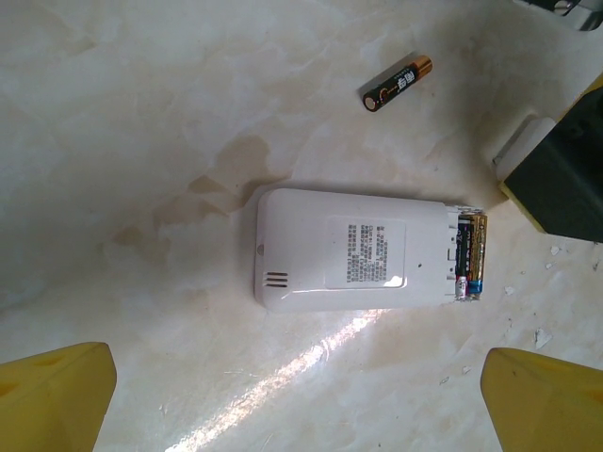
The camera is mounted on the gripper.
point 594,353 depth value - 0.252 m.
point 90,335 depth value - 0.143 m.
point 524,30 → point 69,118 length - 0.262 m.
farther one between point 140,434 and point 524,30 - Point 524,30.
nearer to lens (point 69,118 / point 530,54) - Point 69,118.
point 147,20 range from camera - 0.152 m.
